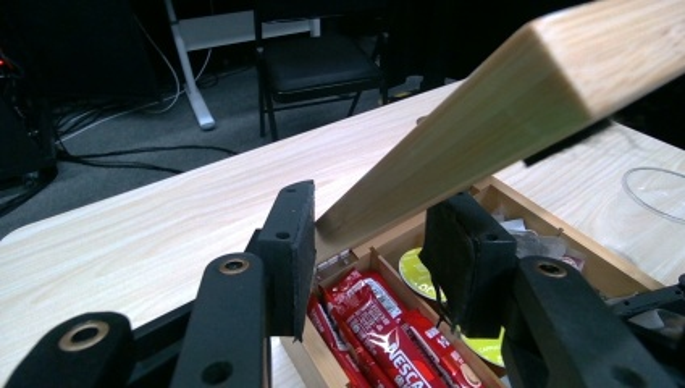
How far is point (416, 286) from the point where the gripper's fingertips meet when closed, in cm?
13.8

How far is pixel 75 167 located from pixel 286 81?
1.015 m

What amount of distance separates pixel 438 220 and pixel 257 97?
1.984m

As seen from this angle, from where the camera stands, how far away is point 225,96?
194.3 centimetres

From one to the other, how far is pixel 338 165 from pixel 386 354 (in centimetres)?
29.3

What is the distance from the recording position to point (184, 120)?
1.746 metres

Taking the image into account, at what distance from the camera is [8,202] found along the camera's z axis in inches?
48.98

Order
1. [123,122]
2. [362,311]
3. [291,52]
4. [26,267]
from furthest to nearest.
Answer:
[123,122]
[291,52]
[26,267]
[362,311]

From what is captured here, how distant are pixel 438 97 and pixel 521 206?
1.166 feet

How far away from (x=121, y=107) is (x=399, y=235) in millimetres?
2001

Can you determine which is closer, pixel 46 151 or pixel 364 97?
pixel 46 151

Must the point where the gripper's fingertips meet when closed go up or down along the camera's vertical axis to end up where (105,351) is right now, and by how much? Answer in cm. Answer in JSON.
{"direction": "down", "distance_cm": 1.7}

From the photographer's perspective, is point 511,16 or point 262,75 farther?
point 511,16

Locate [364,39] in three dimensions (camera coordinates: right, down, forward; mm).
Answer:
(136, -973, 2203)

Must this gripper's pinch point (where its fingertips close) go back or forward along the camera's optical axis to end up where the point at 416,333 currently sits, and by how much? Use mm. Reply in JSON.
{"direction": "forward", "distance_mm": 95}

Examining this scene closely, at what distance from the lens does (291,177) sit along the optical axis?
44.0 cm

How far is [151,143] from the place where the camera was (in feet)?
5.204

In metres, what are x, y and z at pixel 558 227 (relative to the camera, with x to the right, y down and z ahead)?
(0.173, 0.026, 0.281)

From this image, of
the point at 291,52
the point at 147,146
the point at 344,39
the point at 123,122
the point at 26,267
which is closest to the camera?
the point at 26,267

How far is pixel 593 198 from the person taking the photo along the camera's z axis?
41.7cm

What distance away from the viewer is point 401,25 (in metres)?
1.633

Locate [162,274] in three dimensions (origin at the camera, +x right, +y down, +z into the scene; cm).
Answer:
(-17.0, 7.5, 33.0)

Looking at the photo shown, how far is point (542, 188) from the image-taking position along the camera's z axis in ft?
1.410

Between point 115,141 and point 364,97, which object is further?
point 364,97

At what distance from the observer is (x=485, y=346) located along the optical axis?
0.679 ft

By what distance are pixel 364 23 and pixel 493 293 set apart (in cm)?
236.8

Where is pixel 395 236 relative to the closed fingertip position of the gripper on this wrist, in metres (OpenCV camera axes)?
(0.031, 0.025, 0.158)
